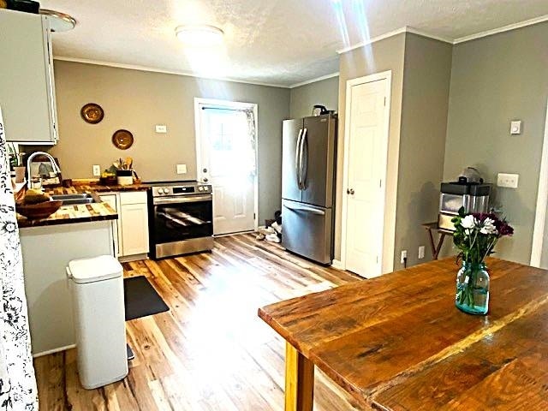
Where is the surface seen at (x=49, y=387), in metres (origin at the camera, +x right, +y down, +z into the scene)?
(-1.28, 1.04, 2.02)

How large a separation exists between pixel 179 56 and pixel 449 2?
2.83m

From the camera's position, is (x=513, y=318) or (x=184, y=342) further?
(x=184, y=342)

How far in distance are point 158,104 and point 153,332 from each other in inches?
127

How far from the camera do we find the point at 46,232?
7.46 feet

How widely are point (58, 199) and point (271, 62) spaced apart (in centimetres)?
276

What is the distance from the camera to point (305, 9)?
2.66 meters

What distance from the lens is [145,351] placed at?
7.86 ft

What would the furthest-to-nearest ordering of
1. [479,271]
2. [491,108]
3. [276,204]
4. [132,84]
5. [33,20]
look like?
[276,204] > [132,84] > [491,108] > [33,20] > [479,271]

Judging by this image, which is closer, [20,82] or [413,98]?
[20,82]

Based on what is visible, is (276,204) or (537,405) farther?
(276,204)

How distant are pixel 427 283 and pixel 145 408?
1561mm

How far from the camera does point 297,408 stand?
1234 millimetres

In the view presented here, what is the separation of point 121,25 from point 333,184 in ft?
8.40

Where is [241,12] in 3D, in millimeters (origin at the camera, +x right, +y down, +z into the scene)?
(-254, -1485, 2713)

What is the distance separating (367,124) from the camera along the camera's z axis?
3543 mm

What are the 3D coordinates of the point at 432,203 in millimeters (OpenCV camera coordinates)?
(1617, -22, 3592)

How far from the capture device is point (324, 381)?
211 cm

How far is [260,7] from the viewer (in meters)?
2.62

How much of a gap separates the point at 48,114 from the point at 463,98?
11.3ft

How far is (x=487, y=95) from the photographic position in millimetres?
3197

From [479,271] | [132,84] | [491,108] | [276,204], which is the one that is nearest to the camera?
[479,271]

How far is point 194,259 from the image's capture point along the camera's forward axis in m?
4.45
